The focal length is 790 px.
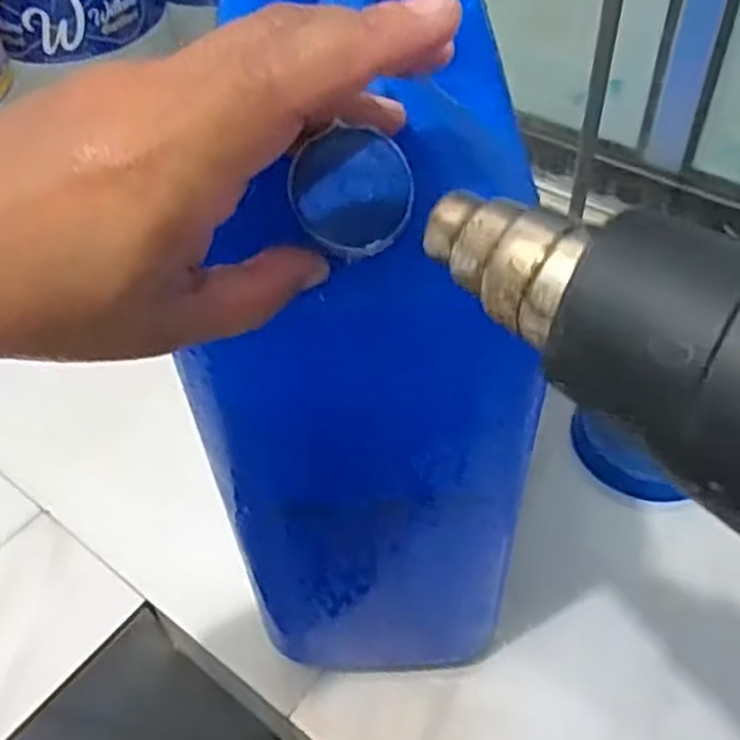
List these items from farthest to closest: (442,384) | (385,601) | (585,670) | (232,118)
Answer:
(585,670) > (385,601) > (442,384) > (232,118)

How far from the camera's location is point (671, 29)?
72.1cm

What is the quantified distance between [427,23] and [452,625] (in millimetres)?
420

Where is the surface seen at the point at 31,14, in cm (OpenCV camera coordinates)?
(-30.9, -32.3, 71.5)

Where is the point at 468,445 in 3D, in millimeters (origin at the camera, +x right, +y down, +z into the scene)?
(44, 34, 356)

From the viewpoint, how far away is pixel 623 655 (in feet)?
1.846

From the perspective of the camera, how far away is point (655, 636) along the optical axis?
0.565 m

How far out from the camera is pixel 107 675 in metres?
0.691

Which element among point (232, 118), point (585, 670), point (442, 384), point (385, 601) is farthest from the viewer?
point (585, 670)

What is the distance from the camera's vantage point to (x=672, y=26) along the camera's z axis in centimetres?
71.8

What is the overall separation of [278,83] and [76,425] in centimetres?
68.7

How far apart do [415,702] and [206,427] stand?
0.937ft

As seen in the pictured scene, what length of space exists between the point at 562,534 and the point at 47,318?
1.617 ft

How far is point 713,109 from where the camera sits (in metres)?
0.741

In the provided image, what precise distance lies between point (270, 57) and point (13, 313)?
9.6 centimetres

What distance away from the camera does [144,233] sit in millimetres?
202

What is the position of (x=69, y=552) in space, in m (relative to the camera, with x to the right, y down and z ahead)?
(-0.238, 0.144, 0.625)

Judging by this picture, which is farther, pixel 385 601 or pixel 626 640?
pixel 626 640

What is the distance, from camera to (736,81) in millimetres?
713

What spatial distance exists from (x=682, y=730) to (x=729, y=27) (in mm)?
570

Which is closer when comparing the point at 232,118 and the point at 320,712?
the point at 232,118

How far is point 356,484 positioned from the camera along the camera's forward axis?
385 mm

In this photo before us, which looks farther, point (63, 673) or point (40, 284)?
point (63, 673)
